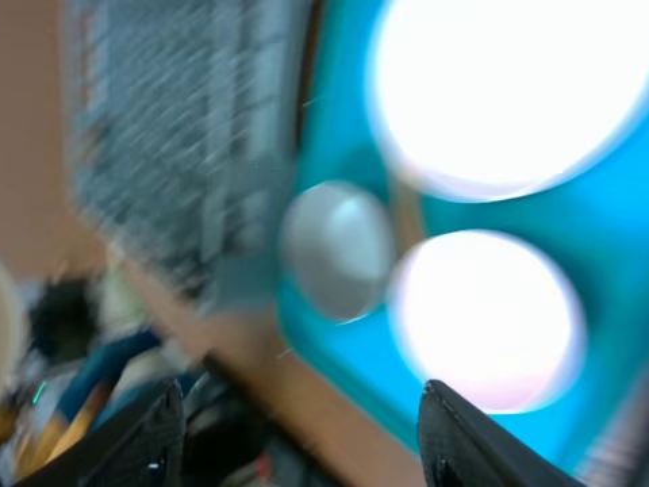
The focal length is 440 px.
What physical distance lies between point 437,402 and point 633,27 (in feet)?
0.852

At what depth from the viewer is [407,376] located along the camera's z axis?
0.390 meters

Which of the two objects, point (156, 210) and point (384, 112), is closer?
point (384, 112)

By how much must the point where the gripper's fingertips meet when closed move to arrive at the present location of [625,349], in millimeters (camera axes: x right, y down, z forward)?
(182, 28, 171)

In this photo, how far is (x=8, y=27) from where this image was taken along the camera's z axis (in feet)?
2.090

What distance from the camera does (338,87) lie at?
1.335 ft

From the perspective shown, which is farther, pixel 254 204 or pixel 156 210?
pixel 156 210

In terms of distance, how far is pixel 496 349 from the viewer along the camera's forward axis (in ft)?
0.946

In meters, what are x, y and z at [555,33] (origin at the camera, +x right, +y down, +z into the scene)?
(0.141, -0.129, 0.275)

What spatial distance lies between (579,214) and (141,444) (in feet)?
0.945

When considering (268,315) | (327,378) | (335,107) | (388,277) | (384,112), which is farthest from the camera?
(268,315)

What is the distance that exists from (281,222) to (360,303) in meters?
0.132

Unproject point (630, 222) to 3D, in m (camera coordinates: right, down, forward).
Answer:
(0.177, -0.012, 0.263)

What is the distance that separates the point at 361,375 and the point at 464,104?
26.1 centimetres

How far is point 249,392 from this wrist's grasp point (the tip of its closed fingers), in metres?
0.520

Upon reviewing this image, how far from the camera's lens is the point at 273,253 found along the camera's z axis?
469mm

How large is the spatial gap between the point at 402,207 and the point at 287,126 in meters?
0.143

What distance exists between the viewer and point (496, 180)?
304 millimetres

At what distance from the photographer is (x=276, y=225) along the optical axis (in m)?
0.459

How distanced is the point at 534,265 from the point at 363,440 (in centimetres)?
27.4

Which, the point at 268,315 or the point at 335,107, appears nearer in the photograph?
the point at 335,107

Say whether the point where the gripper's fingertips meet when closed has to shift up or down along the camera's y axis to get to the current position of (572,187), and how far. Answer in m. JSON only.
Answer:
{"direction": "up", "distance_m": 0.070}

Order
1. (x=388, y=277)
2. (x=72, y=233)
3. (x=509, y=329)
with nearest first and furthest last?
(x=509, y=329) < (x=388, y=277) < (x=72, y=233)

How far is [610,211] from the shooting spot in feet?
0.884

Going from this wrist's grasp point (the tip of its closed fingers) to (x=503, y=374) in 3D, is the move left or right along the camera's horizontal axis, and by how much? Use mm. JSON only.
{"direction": "right", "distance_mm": 118}

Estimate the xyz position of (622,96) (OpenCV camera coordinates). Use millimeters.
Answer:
(162, -80, 247)

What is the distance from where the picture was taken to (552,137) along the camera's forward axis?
0.280 metres
